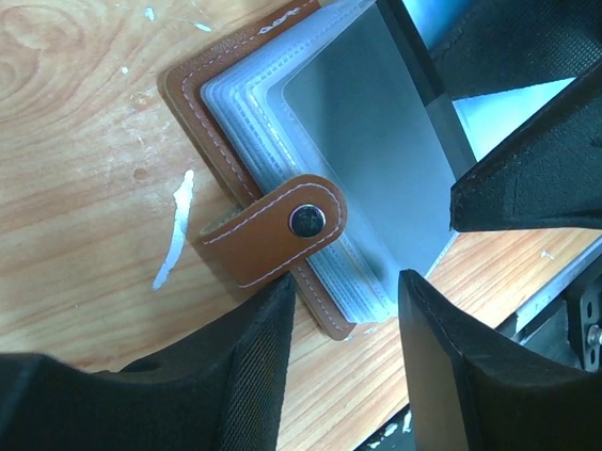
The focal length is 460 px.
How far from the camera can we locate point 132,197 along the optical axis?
0.410 ft

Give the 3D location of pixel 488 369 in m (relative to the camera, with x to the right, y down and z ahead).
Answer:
(0.028, 0.022, 0.067)

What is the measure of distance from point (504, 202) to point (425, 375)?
43 millimetres

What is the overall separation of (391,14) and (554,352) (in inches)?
9.01

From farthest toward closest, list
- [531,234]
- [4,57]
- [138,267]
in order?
[531,234]
[138,267]
[4,57]

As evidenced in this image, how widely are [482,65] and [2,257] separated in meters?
0.15

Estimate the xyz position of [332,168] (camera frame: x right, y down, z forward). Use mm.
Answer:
(9, -16, 134)

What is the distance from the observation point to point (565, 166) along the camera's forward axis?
3.69 inches

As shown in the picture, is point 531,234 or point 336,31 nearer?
point 336,31

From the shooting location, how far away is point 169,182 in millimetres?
130

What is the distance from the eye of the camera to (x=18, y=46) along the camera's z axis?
108mm

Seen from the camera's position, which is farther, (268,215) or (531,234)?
(531,234)

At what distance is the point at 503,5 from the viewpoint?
13.8cm

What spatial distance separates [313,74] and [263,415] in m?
0.09

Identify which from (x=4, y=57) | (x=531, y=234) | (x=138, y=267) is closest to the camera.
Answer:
(x=4, y=57)

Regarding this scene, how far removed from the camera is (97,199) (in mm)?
121

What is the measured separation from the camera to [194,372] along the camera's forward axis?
0.227 ft

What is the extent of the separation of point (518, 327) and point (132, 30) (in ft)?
0.74

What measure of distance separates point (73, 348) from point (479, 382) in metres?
0.10

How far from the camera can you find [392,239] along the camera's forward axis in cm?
15.0

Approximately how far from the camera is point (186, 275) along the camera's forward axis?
0.14 meters

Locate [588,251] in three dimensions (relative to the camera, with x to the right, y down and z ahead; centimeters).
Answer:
(18.3, 1.6, 27.6)
